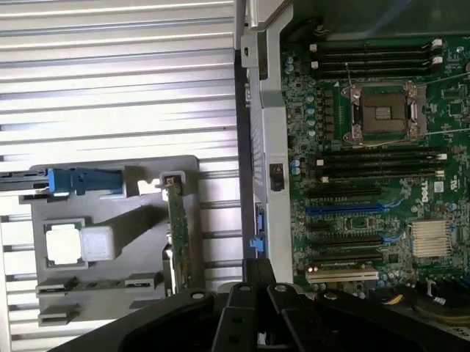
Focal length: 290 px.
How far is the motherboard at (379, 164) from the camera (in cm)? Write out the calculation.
Actual size ~ 30.2 cm
Edge pixels: (375, 41), (384, 287)
Size in pixels = sqrt((384 - 375)**2 + (287 - 41)**2) = 246 px
Distance from the camera = focal length * actual size / size in pixels = 290 * 30.2 / 246 = 35.6 cm
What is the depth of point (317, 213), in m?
0.352
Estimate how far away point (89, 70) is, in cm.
37.6
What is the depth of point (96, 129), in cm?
37.8
